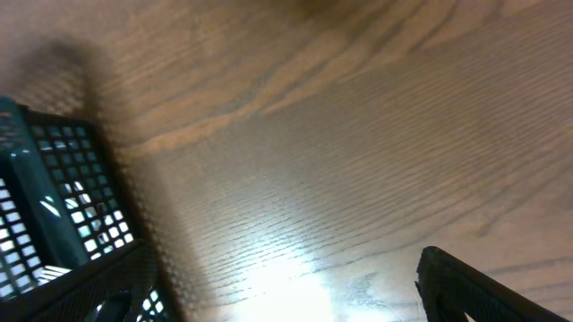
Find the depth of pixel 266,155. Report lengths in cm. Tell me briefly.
The estimated depth of pixel 266,155 from the camera is 27.7 cm.

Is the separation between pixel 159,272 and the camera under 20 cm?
No

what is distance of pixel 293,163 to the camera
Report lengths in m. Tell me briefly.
Seen from the camera, pixel 293,163 lies at a depth of 0.276 m.

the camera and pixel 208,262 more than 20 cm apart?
Yes

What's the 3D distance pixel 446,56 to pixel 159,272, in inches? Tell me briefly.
A string stretched from pixel 446,56 to pixel 159,272 would measure 13.6 in.

